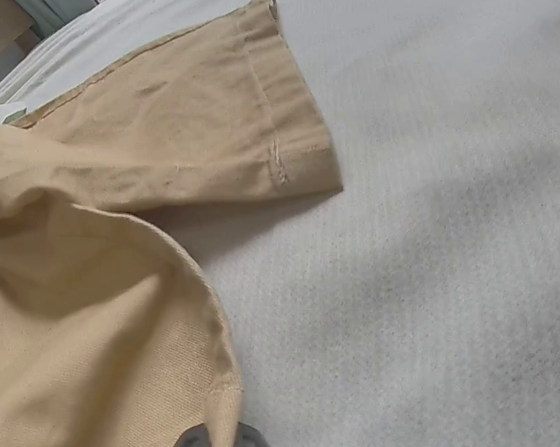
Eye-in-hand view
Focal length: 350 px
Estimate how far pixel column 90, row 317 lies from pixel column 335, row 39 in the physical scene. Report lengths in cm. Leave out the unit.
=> 18.0
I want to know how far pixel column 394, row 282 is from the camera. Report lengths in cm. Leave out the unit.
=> 9.1
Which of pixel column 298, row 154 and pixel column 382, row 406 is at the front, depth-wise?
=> pixel column 382, row 406
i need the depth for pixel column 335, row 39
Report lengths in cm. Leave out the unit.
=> 18.2
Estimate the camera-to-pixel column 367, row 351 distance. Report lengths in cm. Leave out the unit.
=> 8.4
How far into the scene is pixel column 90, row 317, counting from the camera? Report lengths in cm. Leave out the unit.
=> 10.6
